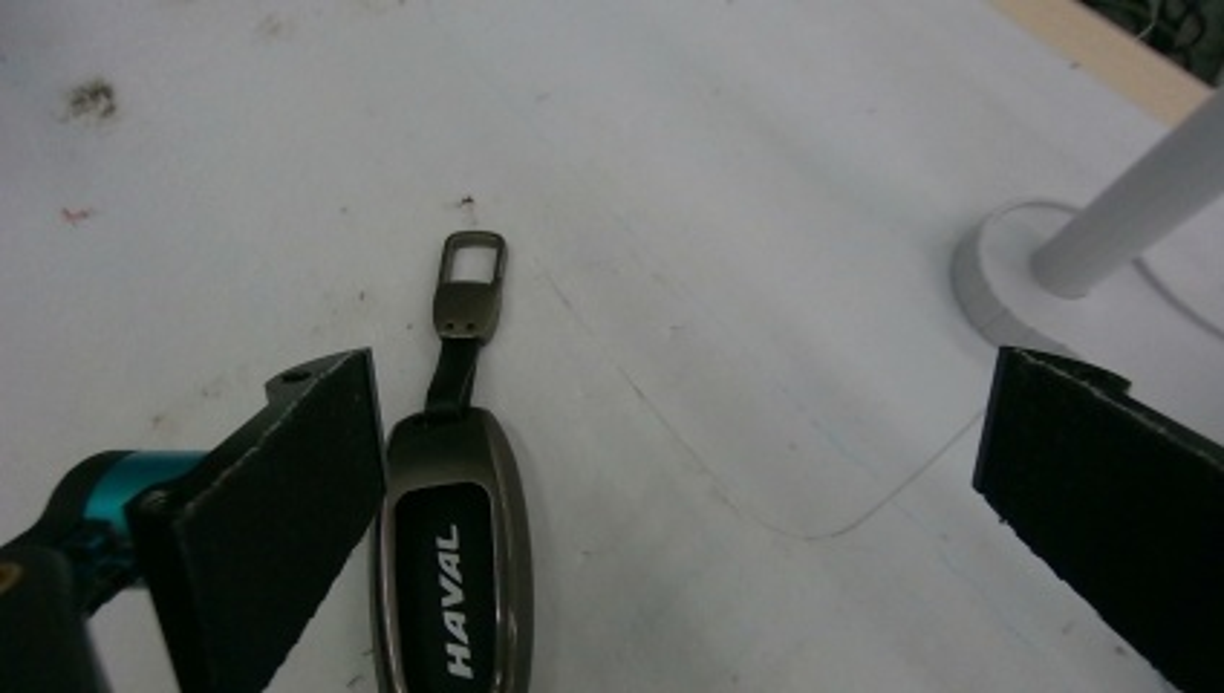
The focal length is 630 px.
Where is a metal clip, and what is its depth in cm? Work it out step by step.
Location: (466, 301)
Endpoints: (439, 280), (499, 289)
Apparent size = √((499 − 439)² + (289 − 280)²) = 61 px
Actual size ≈ 2.0 cm
Depth = focal length × actual size ÷ apparent size = 630 × 2.0 ÷ 61 = 20.7 cm
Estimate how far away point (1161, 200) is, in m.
0.168
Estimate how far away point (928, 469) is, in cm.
19.0
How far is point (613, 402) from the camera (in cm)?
19.6
